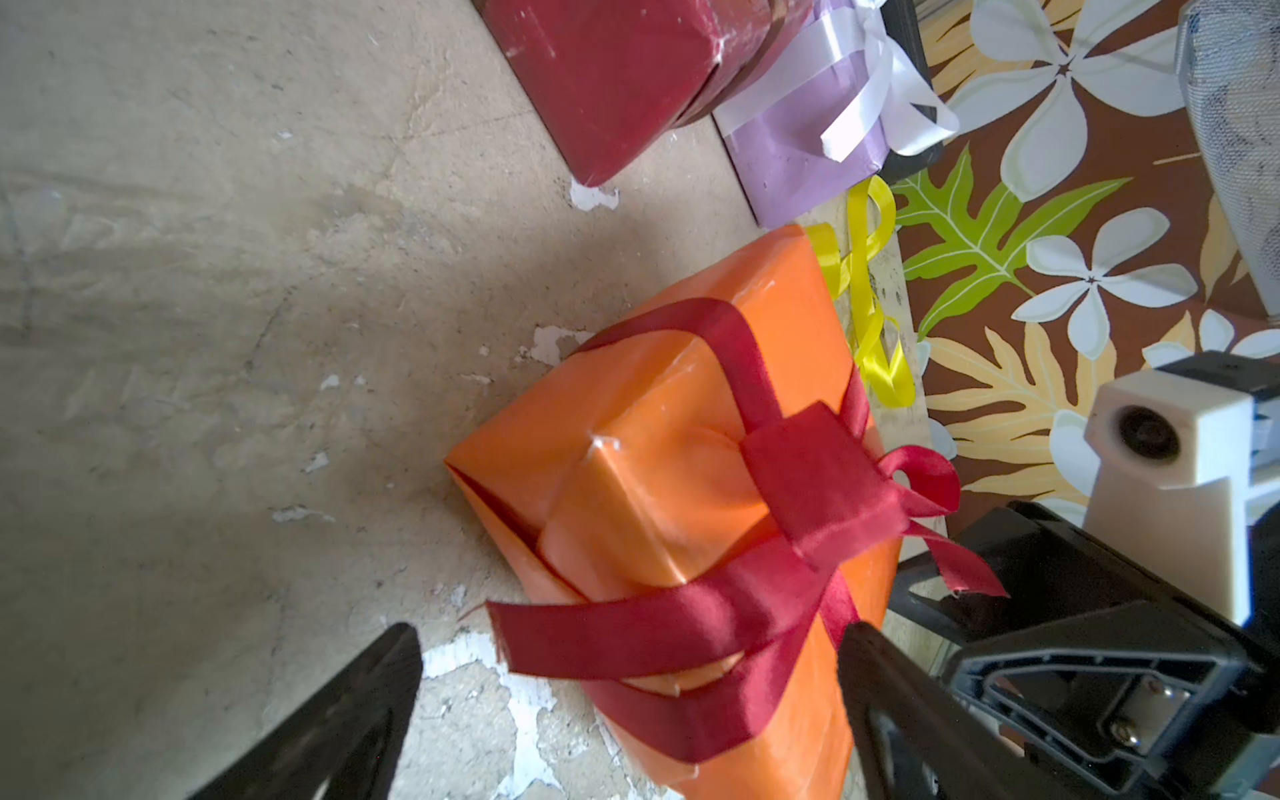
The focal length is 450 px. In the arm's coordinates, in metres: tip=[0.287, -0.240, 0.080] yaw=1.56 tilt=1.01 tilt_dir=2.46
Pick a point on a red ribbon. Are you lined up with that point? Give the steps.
Red ribbon: at (749, 607)
Going straight down, the gripper lands at: (637, 649)
Offset right in the picture ≈ 0.020 m
Offset up in the picture ≈ 0.007 m
Picture right, in the arm's axes = (cos(yaw), sin(yaw)) = (cos(1.56), sin(1.56)) = (0.011, 1.000)
Picture up, in the arm's axes = (-sin(yaw), cos(yaw)) = (-1.000, 0.011)
Move = offset right * picture right + offset up * picture up = 0.020 * (0.011, 1.000) + 0.007 * (-1.000, 0.011) = (-0.007, 0.020) m
Goal = tip + move = (0.287, -0.240) + (-0.007, 0.020) = (0.280, -0.220) m
Length of the move = sqrt((-0.007)^2 + 0.020^2) = 0.021 m
Lined up (within 0.02 m)? 0.021 >= 0.02, so no
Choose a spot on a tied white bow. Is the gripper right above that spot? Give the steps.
Tied white bow: at (847, 31)
Going straight down, the gripper lands at: (637, 649)
Offset right in the picture ≈ 0.136 m
Offset up in the picture ≈ 0.261 m
Picture right, in the arm's axes = (cos(yaw), sin(yaw)) = (cos(1.56), sin(1.56)) = (0.011, 1.000)
Picture up, in the arm's axes = (-sin(yaw), cos(yaw)) = (-1.000, 0.011)
Move = offset right * picture right + offset up * picture up = 0.136 * (0.011, 1.000) + 0.261 * (-1.000, 0.011) = (-0.260, 0.139) m
Goal = tip + move = (0.287, -0.240) + (-0.260, 0.139) = (0.027, -0.101) m
Length of the move = sqrt((-0.260)^2 + 0.139^2) = 0.295 m
Lined up (within 0.02 m)? 0.295 >= 0.02, so no
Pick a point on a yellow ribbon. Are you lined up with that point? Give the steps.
Yellow ribbon: at (887, 373)
Going straight down, the gripper lands at: (637, 649)
Offset right in the picture ≈ 0.381 m
Offset up in the picture ≈ 0.151 m
Picture right, in the arm's axes = (cos(yaw), sin(yaw)) = (cos(1.56), sin(1.56)) = (0.011, 1.000)
Picture up, in the arm's axes = (-sin(yaw), cos(yaw)) = (-1.000, 0.011)
Move = offset right * picture right + offset up * picture up = 0.381 * (0.011, 1.000) + 0.151 * (-1.000, 0.011) = (-0.147, 0.383) m
Goal = tip + move = (0.287, -0.240) + (-0.147, 0.383) = (0.140, 0.143) m
Length of the move = sqrt((-0.147)^2 + 0.383^2) = 0.410 m
Lined up (within 0.02 m)? 0.410 >= 0.02, so no
